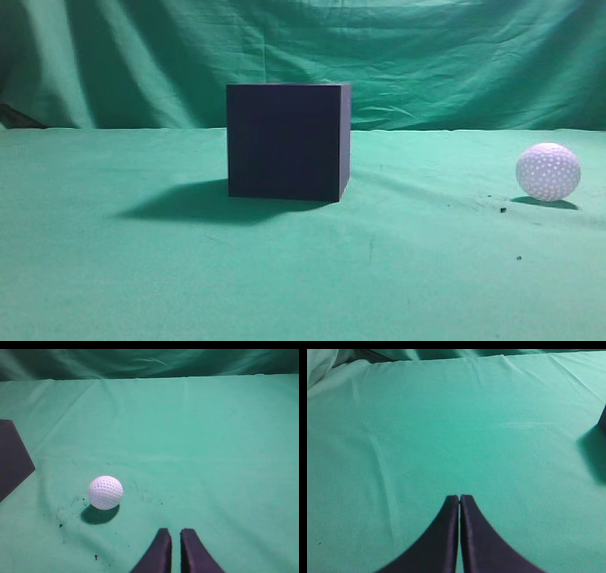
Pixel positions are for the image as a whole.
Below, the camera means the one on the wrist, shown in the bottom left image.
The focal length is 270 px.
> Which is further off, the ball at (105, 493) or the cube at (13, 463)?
the cube
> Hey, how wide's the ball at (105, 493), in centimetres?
3.9 centimetres
